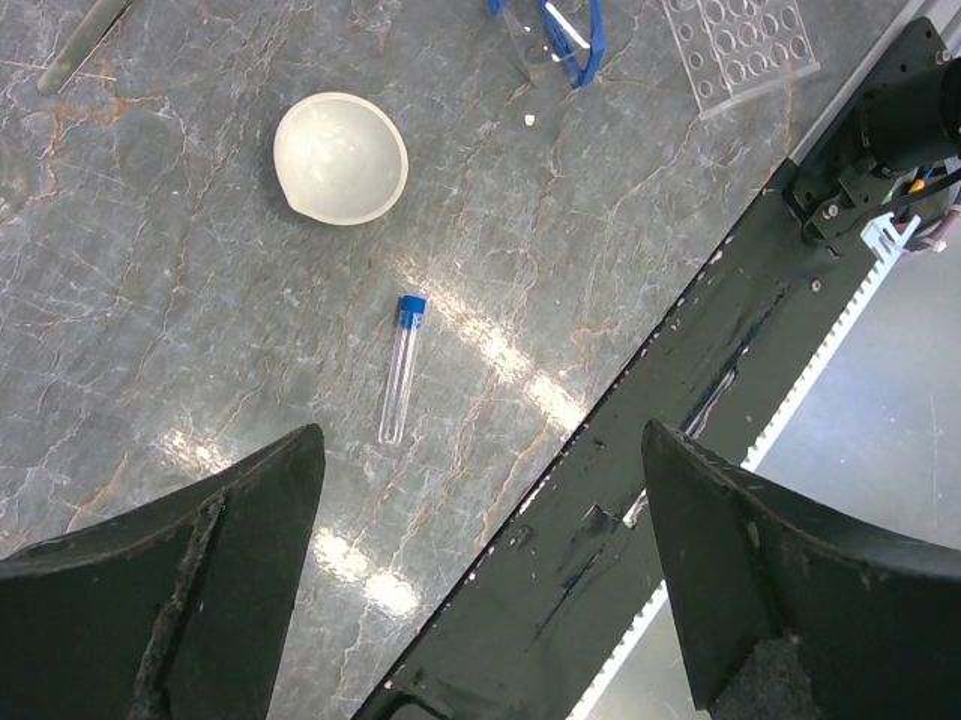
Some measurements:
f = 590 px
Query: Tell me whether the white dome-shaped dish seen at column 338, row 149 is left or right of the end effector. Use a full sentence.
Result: For alignment with the white dome-shaped dish seen at column 338, row 149, the direction of travel is left.
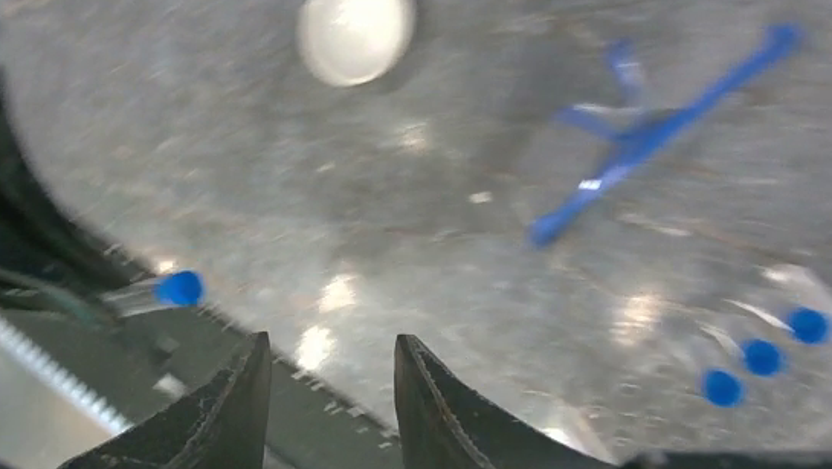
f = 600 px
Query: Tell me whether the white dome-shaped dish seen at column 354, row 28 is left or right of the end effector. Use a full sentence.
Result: For alignment with the white dome-shaped dish seen at column 354, row 28, the direction of travel is right.
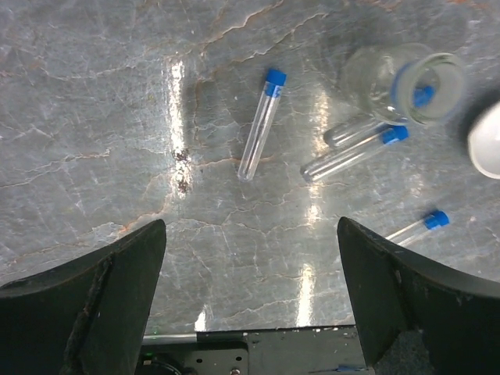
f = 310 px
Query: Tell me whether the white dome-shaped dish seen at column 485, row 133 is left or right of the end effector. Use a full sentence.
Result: For alignment with the white dome-shaped dish seen at column 485, row 133, the direction of travel is right.
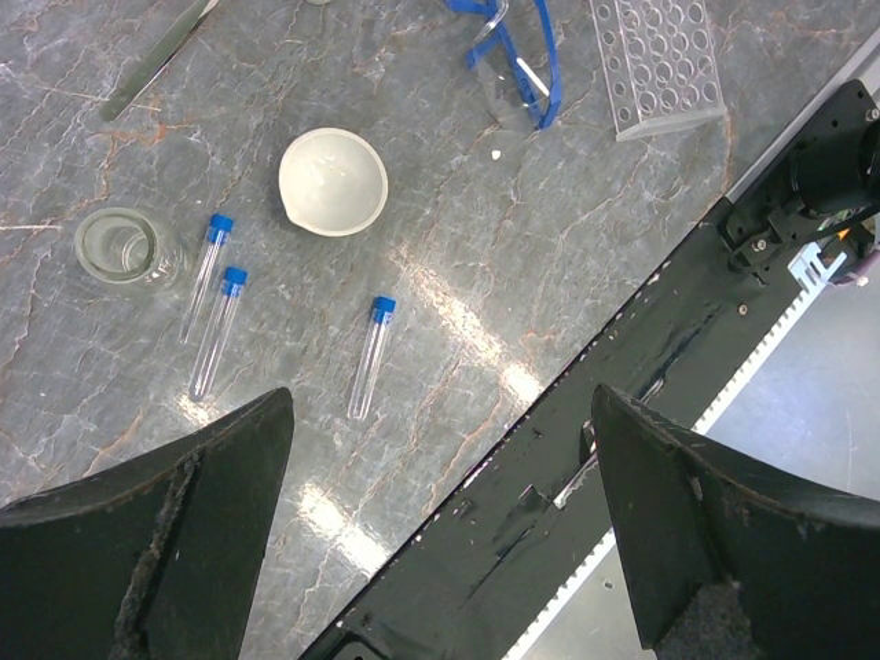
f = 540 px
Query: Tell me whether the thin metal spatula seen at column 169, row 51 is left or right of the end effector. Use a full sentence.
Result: For alignment with the thin metal spatula seen at column 169, row 51, the direction of travel is left.
